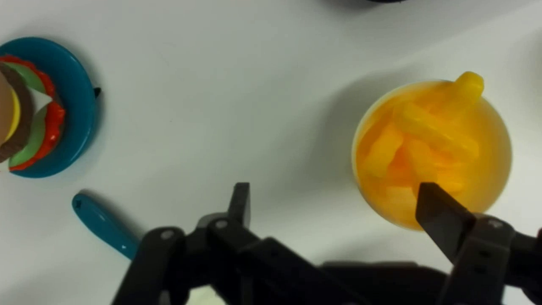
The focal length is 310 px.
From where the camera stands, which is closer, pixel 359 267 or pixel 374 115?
pixel 359 267

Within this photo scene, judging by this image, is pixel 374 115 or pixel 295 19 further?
pixel 295 19

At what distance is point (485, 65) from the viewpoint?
7.59 inches

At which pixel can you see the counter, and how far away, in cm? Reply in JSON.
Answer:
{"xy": [203, 106], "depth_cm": 21.4}

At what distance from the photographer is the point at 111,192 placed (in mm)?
224

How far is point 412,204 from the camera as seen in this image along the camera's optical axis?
0.554 feet

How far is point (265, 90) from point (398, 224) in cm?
11.6

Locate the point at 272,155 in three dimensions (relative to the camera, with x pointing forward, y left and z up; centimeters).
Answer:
(21.0, 0.0, -0.1)

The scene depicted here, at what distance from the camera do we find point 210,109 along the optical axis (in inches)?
8.40

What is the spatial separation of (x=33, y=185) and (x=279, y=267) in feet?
0.755

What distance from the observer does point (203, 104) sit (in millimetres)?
214

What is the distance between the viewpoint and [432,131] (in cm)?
16.2

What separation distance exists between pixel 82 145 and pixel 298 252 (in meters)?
0.163

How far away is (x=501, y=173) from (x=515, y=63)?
0.077 m

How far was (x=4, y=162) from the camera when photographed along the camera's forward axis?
0.190 meters

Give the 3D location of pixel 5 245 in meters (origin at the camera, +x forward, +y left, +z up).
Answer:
(0.236, 0.203, -0.070)

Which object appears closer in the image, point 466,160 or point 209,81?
point 466,160

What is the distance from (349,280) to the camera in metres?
0.088
